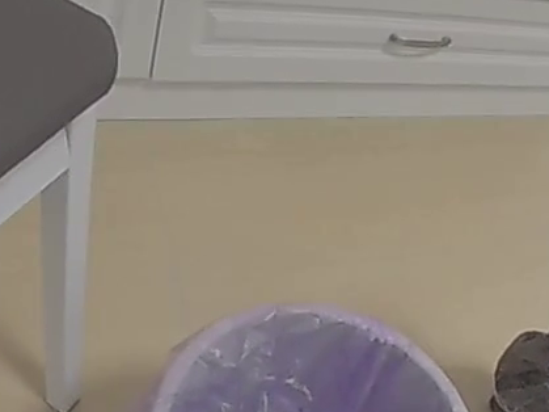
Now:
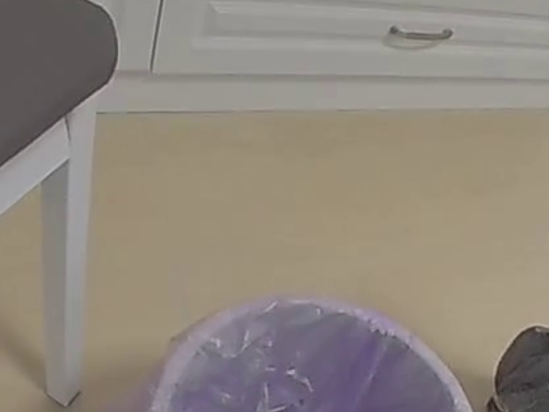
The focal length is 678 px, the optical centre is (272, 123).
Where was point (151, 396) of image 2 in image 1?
[151, 406]
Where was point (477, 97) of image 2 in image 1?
[476, 105]
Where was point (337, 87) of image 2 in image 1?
[336, 94]
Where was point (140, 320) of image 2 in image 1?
[140, 328]
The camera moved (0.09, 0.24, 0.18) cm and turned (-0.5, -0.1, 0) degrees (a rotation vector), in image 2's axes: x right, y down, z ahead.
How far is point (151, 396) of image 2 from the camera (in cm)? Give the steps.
Same point in image 1: (151, 406)
Lens distortion: too large to triangulate
Depth ≈ 42.7 cm
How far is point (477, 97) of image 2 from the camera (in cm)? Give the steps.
Same point in image 1: (476, 105)
Lens distortion: small
Without the rotation = (476, 105) rotated by (0.5, 0.1, 0) degrees = (477, 99)
Shift in y = 99 - 97 = 2 px, too small to triangulate
Depth ≈ 116.2 cm
